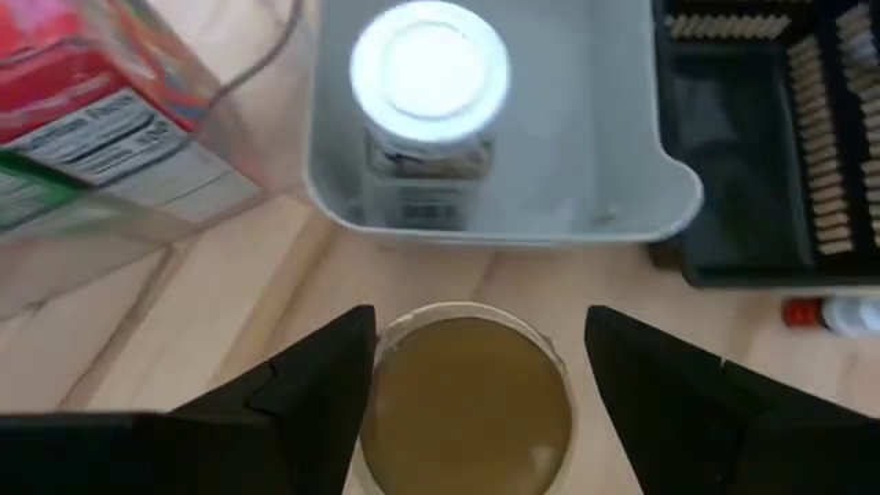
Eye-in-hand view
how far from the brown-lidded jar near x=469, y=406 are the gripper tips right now 2 cm
